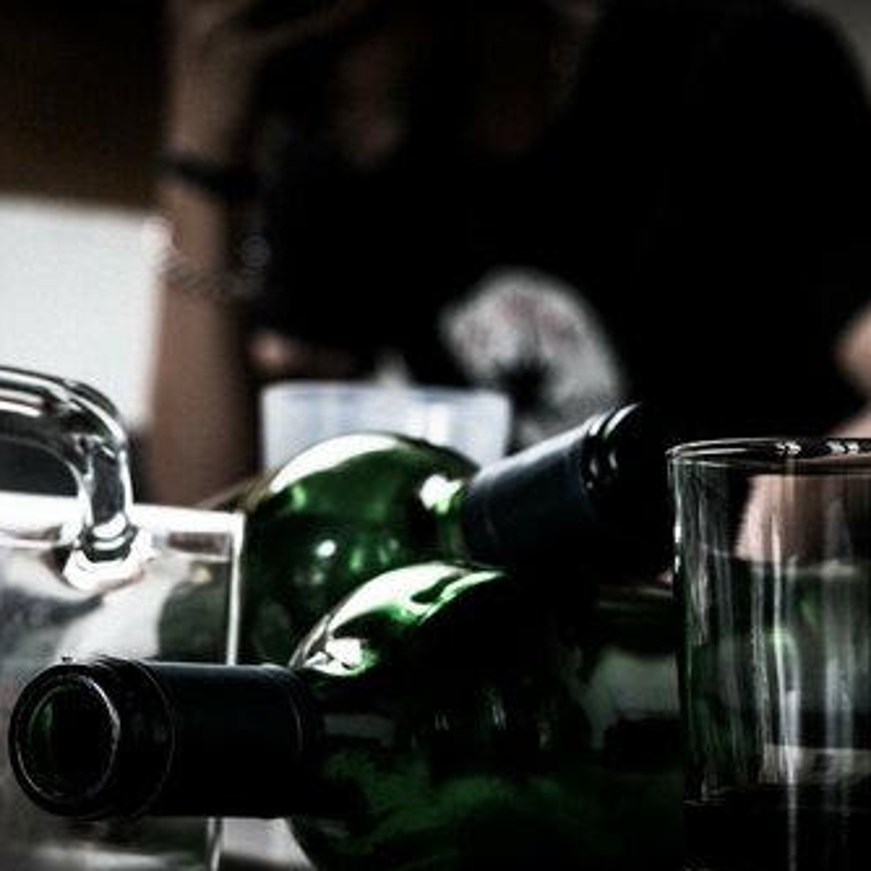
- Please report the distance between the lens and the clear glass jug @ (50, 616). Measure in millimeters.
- Roughly 800 millimeters.
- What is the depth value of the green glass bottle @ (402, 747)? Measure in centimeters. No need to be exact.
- Roughly 73 centimeters.
